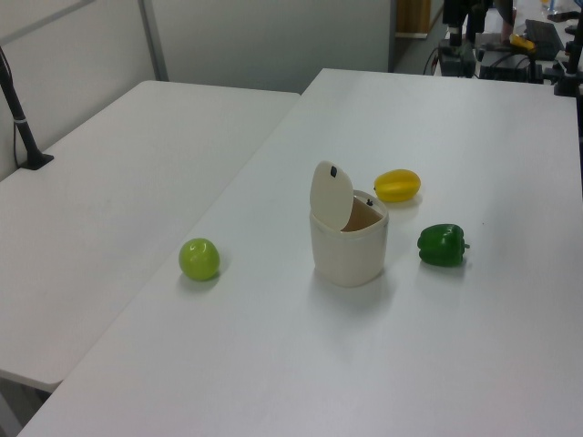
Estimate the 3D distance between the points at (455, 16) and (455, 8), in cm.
1.4
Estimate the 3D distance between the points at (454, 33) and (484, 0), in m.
0.091
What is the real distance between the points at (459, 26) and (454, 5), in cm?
5.0
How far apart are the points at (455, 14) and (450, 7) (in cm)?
1.5
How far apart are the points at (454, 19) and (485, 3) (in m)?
0.106
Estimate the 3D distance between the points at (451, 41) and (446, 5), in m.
0.069
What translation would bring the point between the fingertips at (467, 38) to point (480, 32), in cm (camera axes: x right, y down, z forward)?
3.2, -2.0, 2.2
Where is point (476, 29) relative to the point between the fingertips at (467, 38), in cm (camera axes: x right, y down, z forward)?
2.6, -2.6, 2.4
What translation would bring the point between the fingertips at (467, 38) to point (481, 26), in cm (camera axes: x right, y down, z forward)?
3.2, -2.8, 1.5
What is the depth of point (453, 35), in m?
1.027
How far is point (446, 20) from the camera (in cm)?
100.5
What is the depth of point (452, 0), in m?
0.983
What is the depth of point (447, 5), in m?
0.991
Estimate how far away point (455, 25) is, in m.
1.000
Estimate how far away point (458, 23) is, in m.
1.009
